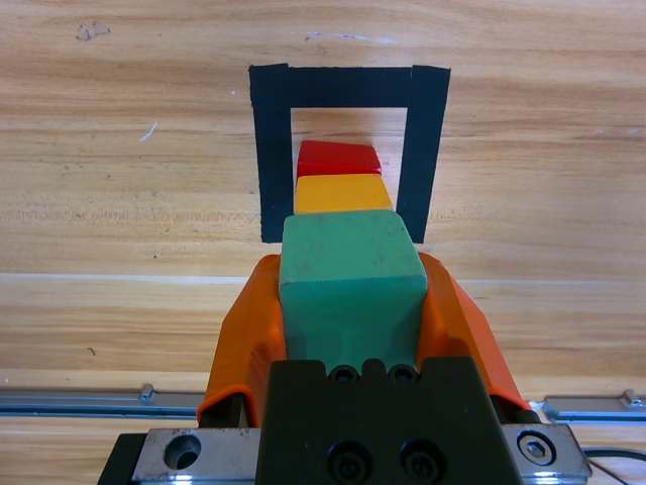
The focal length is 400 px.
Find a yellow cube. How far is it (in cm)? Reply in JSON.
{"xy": [343, 192], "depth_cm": 16.0}
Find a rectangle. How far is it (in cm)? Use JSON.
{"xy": [424, 130], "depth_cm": 21.7}
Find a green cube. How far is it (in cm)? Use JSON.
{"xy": [347, 273], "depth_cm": 11.2}
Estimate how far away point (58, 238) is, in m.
0.25
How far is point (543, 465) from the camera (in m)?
0.07
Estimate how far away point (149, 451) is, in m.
0.07
